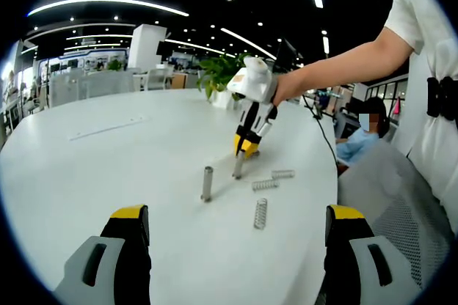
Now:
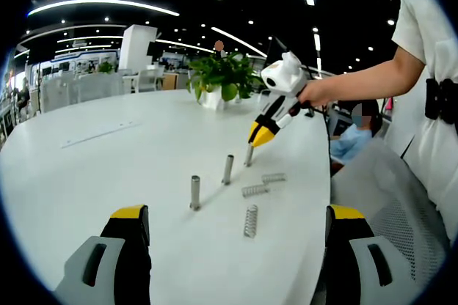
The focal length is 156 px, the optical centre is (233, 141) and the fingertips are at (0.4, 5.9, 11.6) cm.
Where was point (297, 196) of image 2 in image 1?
[305, 191]
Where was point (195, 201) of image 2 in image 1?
[206, 193]
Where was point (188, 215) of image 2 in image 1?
[199, 207]
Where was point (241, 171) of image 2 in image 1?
[251, 166]
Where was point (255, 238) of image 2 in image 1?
[264, 231]
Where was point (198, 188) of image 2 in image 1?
[210, 179]
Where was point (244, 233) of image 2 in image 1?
[253, 225]
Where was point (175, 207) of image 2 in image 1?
[184, 199]
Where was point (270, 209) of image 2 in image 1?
[279, 203]
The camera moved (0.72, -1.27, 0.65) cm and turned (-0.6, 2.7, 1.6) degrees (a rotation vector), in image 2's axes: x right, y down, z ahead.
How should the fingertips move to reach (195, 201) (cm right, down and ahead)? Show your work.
Same point in image 1: (206, 193)
Lens distortion: small
With the camera's turn undone = (206, 193) rotated by (0.6, -2.7, -1.6) degrees = (200, 192)
Disparity in y = 192 - 201 = -9 px, too small to triangulate
Estimated depth ≈ 20.3 cm
Right of the camera ≈ -5.4 cm
Down from the camera ≈ 8.5 cm
Offset = (right, down, depth) - fingertips = (-5.4, 8.5, 20.3) - (0.4, 5.9, 11.6) = (-5.8, 2.6, 8.7) cm
Between the fingers? no
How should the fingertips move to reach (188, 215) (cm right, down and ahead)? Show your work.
Same point in image 1: (199, 207)
Lens distortion: too large to triangulate
Estimated depth ≈ 19.8 cm
Right of the camera ≈ -6.4 cm
Down from the camera ≈ 10.5 cm
Offset = (right, down, depth) - fingertips = (-6.4, 10.5, 19.8) - (0.4, 5.9, 11.6) = (-6.8, 4.6, 8.2) cm
Between the fingers? no
